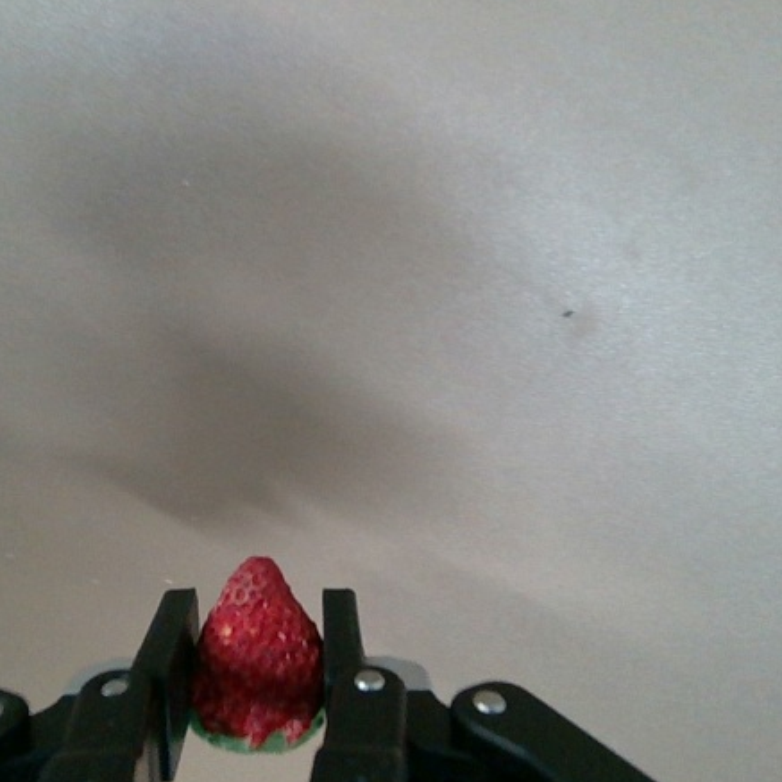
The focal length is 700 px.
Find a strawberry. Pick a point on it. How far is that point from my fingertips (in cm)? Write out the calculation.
Where the fingertips would meet: pixel (259, 625), depth ≈ 16.4 cm
Strawberry: pixel (258, 673), depth ≈ 13.8 cm
Forward = object depth - fingertip depth = 13.8 - 16.4 = -2.6 cm
Right of the fingertips ≈ 0.2 cm
Down from the fingertips ≈ 0.0 cm
Straight-line distance = √(forward² + right² + down²) = √((-2.6)² + 0.2² + 0.0²) = 2.6 cm
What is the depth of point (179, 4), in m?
0.19
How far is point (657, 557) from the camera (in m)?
0.20
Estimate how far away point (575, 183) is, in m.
0.18
